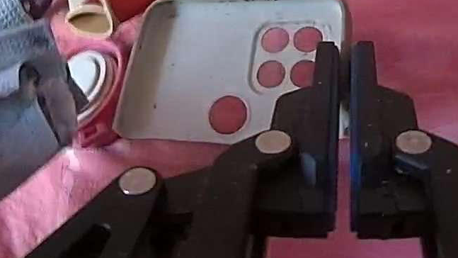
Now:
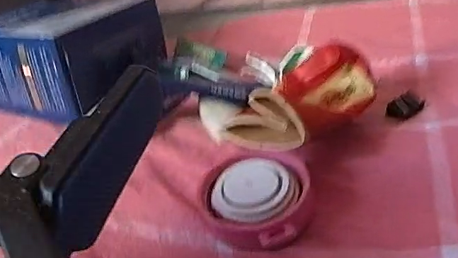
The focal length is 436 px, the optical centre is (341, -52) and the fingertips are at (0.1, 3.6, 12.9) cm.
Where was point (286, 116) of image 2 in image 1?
[104, 1]
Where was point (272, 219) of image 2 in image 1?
[89, 117]
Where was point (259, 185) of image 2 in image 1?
[83, 79]
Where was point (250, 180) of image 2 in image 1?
[75, 75]
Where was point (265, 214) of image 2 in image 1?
[83, 110]
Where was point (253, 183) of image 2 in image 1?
[80, 78]
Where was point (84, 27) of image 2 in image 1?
out of view
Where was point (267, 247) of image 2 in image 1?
[89, 146]
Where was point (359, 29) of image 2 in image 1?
out of view
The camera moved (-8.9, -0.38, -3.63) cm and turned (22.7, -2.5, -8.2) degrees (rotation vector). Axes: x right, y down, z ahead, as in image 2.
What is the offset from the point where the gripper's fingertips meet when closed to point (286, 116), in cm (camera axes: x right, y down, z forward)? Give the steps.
In image 1: (104, 1)
Lens distortion: too large to triangulate
Depth ≈ 22.1 cm
Right of the camera ≈ -3.0 cm
Down from the camera ≈ 9.0 cm
From the fingertips = (right, down, depth) − fingertips = (-3.0, 9.0, 22.1) − (0.1, 3.6, 12.9) = (-3.1, 5.4, 9.2) cm
If I closed now, would that point be between the fingertips? no
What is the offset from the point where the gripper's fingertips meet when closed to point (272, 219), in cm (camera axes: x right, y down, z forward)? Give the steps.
In image 1: (89, 117)
Lens distortion: too large to triangulate
Depth ≈ 16.2 cm
Right of the camera ≈ -3.0 cm
Down from the camera ≈ 11.8 cm
From the fingertips = (right, down, depth) − fingertips = (-3.0, 11.8, 16.2) − (0.1, 3.6, 12.9) = (-3.1, 8.2, 3.3) cm
If I closed now, would that point be between the fingertips? no
